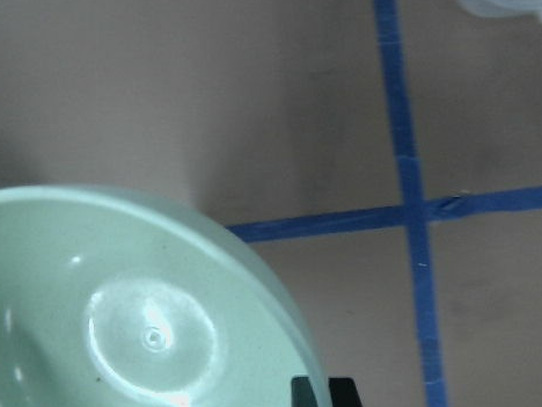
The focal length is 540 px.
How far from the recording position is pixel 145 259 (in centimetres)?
17.2

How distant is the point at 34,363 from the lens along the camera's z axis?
18.0cm

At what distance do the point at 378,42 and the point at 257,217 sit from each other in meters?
0.097

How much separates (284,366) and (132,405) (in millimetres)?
62

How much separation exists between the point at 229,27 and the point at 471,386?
20.4cm

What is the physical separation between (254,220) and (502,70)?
5.08 inches

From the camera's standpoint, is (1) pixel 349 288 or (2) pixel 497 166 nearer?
(2) pixel 497 166

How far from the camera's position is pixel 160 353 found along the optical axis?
0.603 ft

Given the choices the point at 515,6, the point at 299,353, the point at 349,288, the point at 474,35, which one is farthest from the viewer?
the point at 349,288

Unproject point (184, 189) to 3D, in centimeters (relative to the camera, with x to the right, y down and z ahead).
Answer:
(-4.2, -0.7, 26.4)

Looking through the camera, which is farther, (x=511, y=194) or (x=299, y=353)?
(x=511, y=194)

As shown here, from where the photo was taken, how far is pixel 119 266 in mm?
175

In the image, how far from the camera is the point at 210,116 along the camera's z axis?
25.5 centimetres

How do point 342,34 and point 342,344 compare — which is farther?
point 342,344

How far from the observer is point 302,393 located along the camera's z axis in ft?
0.474

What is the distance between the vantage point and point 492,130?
0.769 ft

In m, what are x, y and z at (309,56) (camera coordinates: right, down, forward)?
(0.017, -0.066, 0.243)

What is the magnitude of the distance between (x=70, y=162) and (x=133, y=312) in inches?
4.71

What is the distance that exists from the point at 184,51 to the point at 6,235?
13.0 cm

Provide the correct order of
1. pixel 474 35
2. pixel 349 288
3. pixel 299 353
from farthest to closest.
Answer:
pixel 349 288 > pixel 474 35 > pixel 299 353

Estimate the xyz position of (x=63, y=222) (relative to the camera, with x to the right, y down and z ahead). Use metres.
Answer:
(-0.062, 0.006, 0.161)

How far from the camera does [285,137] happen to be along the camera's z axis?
0.823 feet

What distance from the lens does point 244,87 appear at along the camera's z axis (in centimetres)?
25.0
